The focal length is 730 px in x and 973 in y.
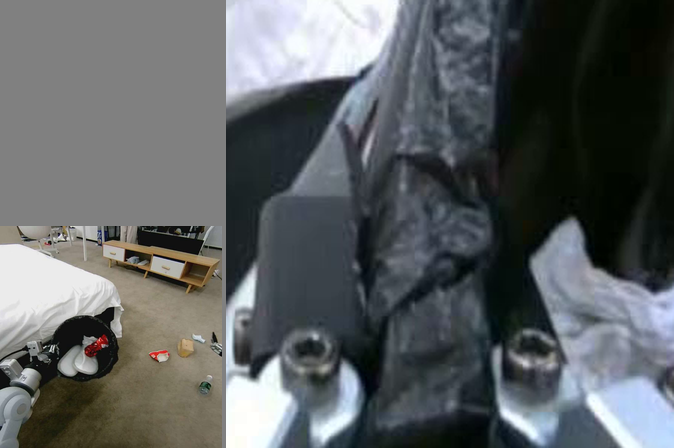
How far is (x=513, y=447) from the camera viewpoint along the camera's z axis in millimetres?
98

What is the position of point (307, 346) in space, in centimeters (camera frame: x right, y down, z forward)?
(-1.9, 1.2, 9.6)

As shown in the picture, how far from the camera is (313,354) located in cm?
9.6

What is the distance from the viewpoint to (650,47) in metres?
0.204

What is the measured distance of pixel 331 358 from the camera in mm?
94

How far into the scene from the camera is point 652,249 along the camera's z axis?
0.775 ft

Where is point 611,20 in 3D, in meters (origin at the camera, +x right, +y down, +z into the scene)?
(0.040, -0.039, 0.192)

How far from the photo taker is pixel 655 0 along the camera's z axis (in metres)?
0.196

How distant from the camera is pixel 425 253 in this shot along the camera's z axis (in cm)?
10.6

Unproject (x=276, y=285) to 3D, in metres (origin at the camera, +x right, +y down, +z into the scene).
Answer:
(-0.026, 0.007, 0.105)

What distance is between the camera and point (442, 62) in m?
0.118

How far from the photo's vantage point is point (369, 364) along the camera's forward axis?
10.2cm
